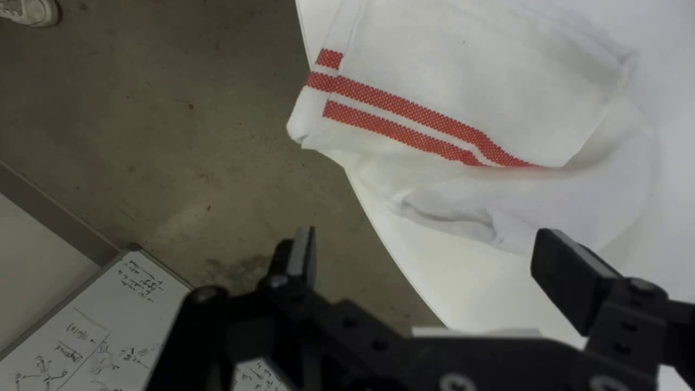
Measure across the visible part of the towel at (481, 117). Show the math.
Physical size ≈ 19.9 cm
Opposite edges: (312, 67), (650, 167)
Size in pixels = √((650 − 312)² + (167 − 67)²) = 352 px
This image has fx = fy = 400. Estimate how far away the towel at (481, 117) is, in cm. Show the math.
Distance from the camera = focal length × physical size ÷ size in pixels = 400 × 19.9 ÷ 352 = 22.6 cm
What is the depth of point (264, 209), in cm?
131.2
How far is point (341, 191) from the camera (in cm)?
119.9
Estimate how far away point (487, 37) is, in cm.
20.9
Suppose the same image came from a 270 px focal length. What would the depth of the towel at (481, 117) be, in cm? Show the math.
Distance from the camera = focal length × physical size ÷ size in pixels = 270 × 19.9 ÷ 352 = 15.3 cm
